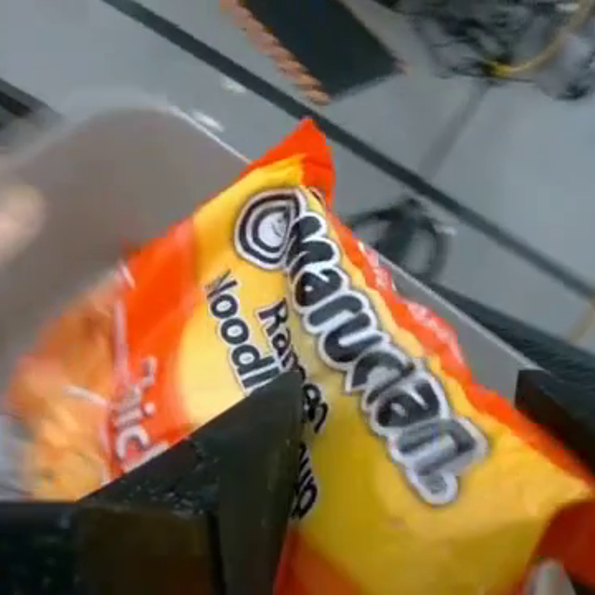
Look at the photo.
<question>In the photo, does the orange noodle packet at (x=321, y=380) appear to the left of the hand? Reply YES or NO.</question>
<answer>YES.</answer>
